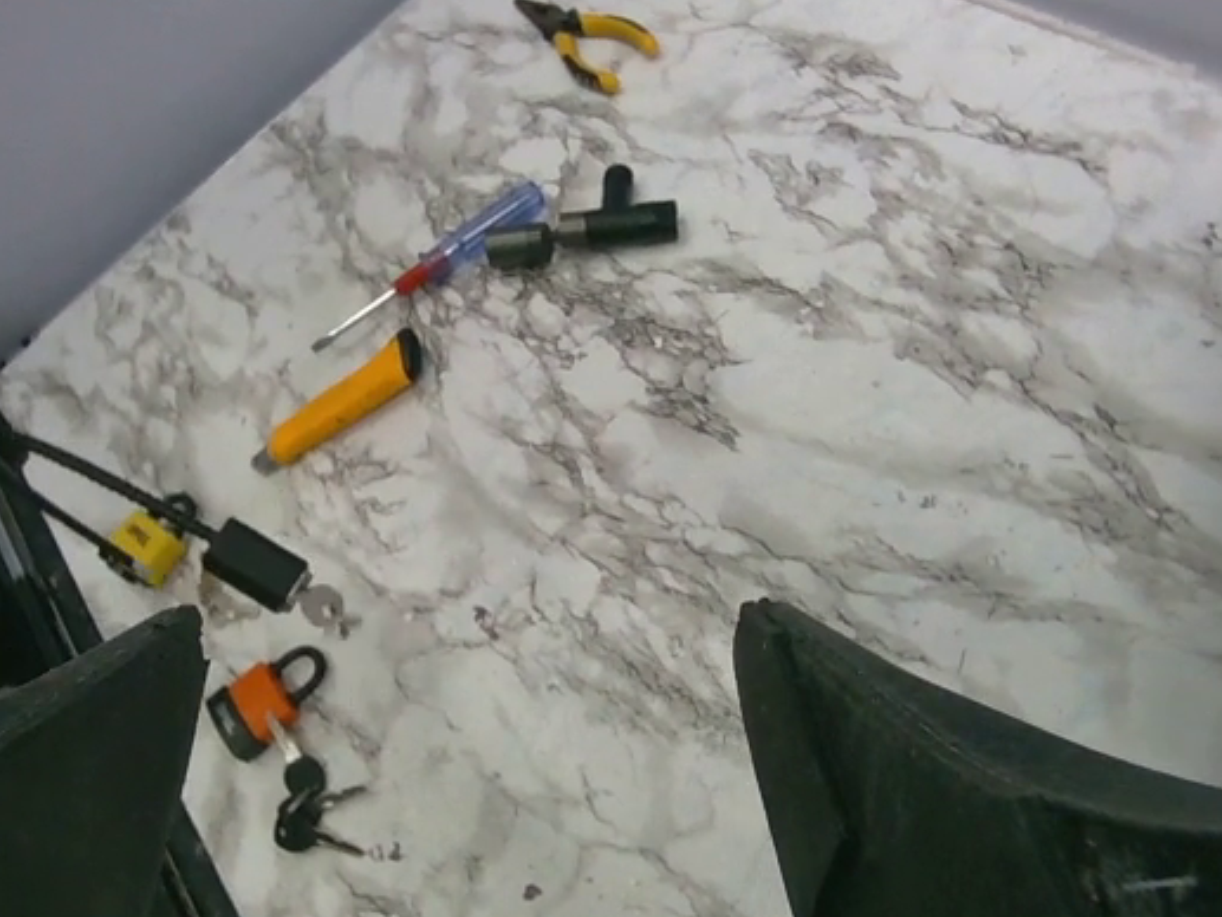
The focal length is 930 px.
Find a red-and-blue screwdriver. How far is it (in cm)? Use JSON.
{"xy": [521, 204], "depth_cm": 63.9}
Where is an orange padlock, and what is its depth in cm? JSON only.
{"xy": [258, 693], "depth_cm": 53.8}
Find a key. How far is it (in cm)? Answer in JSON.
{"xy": [306, 781], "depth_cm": 51.9}
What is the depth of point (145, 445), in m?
0.70
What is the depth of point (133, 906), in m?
0.12
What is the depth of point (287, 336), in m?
0.69
